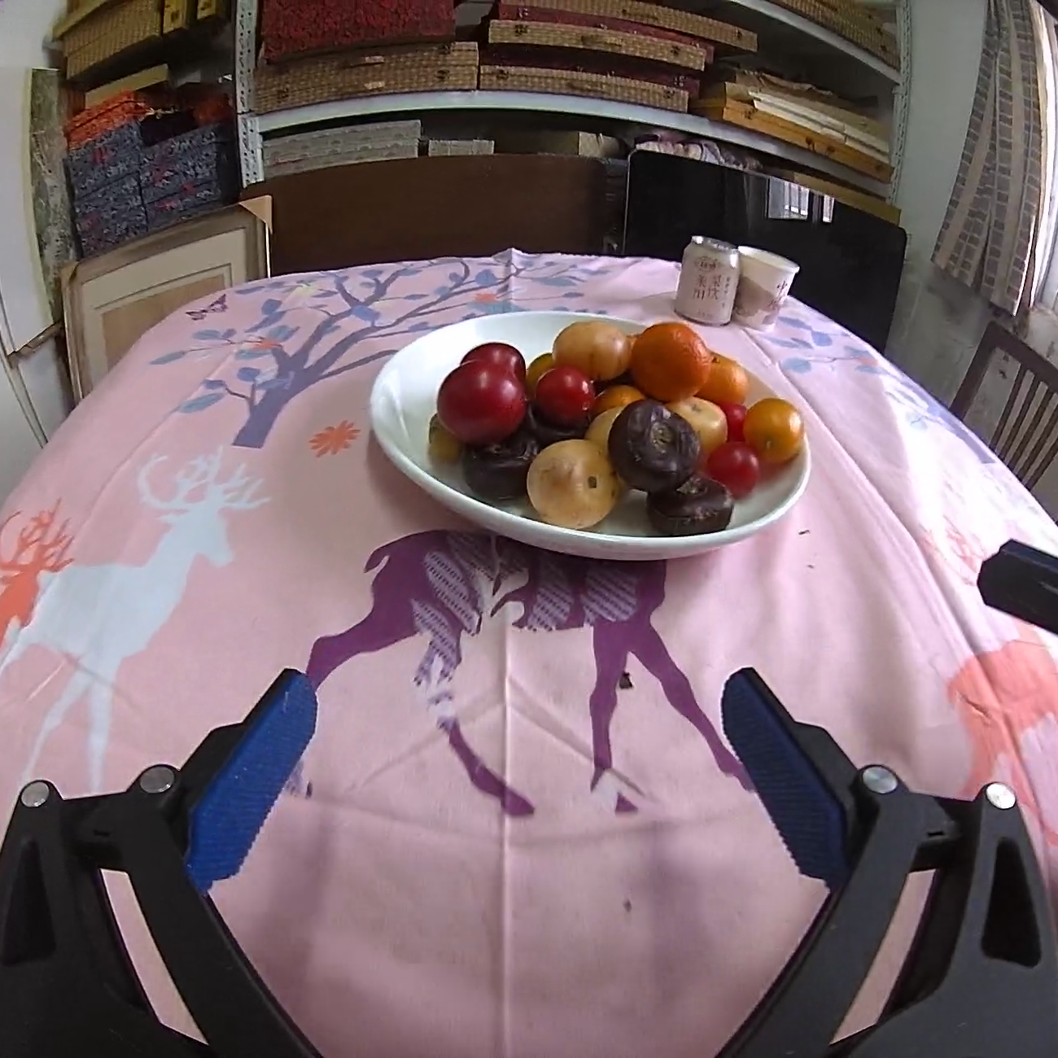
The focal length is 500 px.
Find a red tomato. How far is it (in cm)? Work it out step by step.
Location: (482, 398)
Edge pixels: (437, 403), (526, 403)
Size in the image = 526 - 437 = 89 px
True size ≈ 4.1 cm
Depth = focal length · true size / size in the image = 500 · 4.1 / 89 = 23.0 cm
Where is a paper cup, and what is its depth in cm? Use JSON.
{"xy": [767, 273], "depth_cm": 43.7}
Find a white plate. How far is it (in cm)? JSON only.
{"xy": [404, 391], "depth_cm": 29.0}
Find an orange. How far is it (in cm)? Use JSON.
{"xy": [671, 361], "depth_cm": 24.9}
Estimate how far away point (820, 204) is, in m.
0.974
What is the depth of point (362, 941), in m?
0.110
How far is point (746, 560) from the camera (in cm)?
23.4
